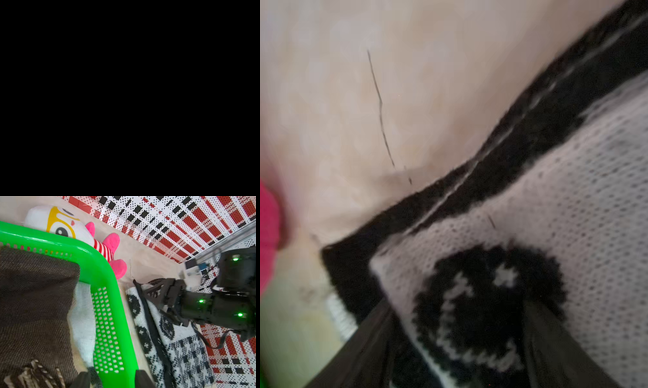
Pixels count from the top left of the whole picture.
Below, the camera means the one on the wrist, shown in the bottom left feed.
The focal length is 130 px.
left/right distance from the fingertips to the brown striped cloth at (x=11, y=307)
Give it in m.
left 0.126 m
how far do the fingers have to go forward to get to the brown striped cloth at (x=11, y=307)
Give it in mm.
87 mm
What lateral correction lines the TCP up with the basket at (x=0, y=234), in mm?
left 136 mm
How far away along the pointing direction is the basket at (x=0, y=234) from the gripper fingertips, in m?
0.121 m
